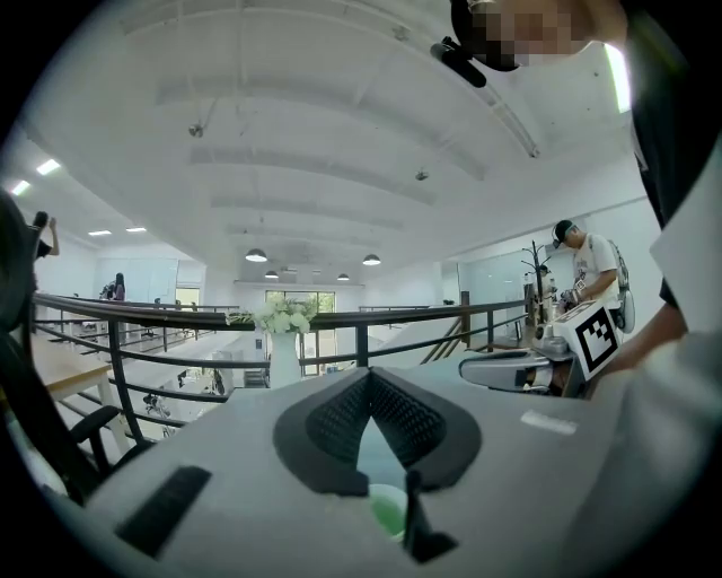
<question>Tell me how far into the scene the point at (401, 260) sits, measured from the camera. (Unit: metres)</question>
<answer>The camera is 5.41 m from the point at (401, 260).</answer>
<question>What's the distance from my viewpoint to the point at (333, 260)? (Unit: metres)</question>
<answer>6.25 m from the camera.</answer>
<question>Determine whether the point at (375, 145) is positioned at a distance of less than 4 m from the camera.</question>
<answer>Yes.</answer>
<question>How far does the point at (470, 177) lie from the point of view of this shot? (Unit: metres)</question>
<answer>2.93 m, roughly.</answer>
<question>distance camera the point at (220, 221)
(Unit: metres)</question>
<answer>3.74 m.</answer>
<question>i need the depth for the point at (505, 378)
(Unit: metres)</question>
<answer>Around 0.14 m.</answer>
